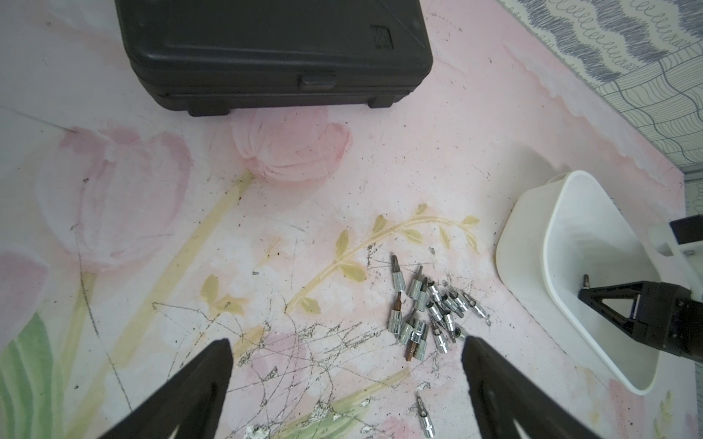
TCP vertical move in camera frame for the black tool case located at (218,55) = up
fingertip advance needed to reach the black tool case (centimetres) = 11
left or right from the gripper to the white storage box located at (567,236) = right
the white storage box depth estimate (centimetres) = 36
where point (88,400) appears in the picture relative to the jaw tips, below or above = below
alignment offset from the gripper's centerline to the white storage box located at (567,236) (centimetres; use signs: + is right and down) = (33, 10)
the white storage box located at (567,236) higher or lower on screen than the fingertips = higher
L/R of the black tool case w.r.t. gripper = left
